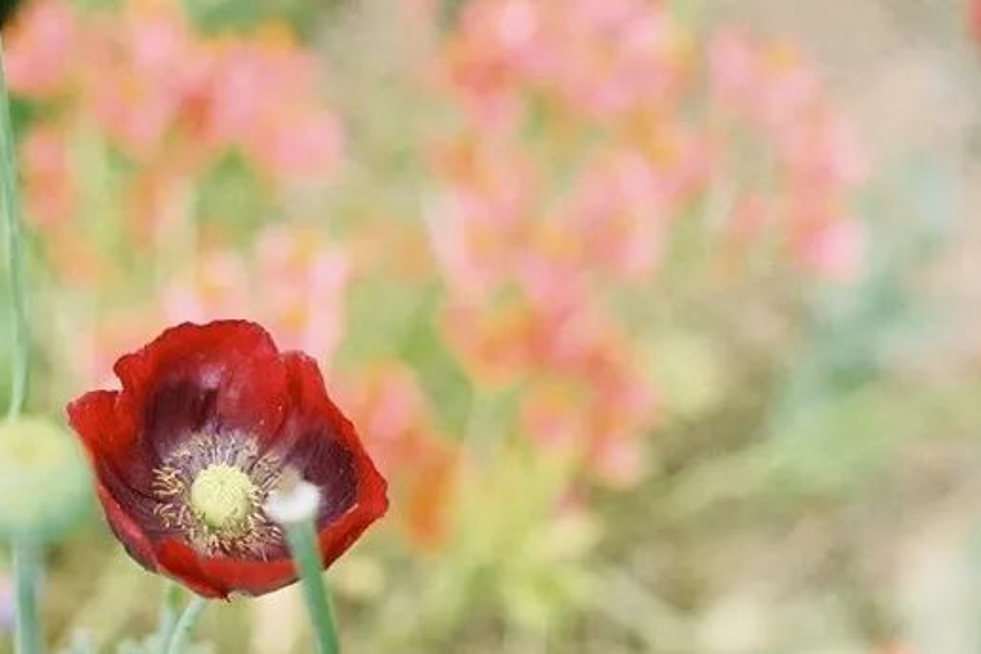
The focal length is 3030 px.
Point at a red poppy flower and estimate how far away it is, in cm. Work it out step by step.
Location: (223, 455)
Opposite edges: (86, 394), (367, 523)
Span in pixels = sqrt((367 - 86)**2 + (523 - 394)**2) = 309 px
Actual span ~ 8.0 cm
Distance from the camera = focal length * actual span / span in pixels = 3030 * 8.0 / 309 = 78.4 cm
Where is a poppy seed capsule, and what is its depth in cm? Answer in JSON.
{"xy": [25, 480], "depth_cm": 79.3}
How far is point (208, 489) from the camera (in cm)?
76.6
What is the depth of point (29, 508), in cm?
79.1
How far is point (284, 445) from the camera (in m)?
0.792
